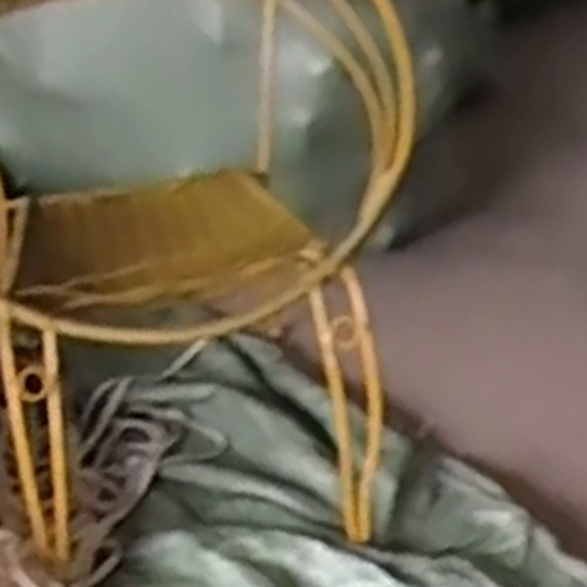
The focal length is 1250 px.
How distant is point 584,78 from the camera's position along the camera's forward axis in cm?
207.8

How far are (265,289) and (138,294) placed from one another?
11.5 cm

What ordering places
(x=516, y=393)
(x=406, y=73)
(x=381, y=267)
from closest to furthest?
(x=406, y=73) < (x=516, y=393) < (x=381, y=267)

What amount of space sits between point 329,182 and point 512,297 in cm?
27.1

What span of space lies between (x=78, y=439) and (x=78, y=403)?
0.145 feet

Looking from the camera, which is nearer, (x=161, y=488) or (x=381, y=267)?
(x=161, y=488)

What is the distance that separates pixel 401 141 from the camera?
1.209 meters

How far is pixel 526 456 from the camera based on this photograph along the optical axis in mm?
1347

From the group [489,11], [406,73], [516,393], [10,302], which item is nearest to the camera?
[10,302]

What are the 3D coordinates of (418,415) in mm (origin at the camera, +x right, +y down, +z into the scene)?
(138, 135, 1374)

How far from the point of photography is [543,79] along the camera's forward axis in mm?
2050

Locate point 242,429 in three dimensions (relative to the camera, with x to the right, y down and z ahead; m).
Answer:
(-0.056, 0.150, 1.367)

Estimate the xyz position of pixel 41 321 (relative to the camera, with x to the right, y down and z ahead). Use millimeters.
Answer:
(-214, 23, 1053)

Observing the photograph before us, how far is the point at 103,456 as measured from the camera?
1348 mm

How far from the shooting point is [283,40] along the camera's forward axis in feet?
4.495

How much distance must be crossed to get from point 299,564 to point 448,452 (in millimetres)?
237

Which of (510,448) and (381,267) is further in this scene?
(381,267)

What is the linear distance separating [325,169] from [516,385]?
0.352m

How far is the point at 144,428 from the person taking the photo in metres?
1.355

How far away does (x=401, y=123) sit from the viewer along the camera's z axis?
123.5 cm

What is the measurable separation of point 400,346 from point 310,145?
0.868ft

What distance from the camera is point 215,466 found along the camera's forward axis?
1364 millimetres

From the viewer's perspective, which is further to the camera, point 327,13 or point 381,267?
point 381,267
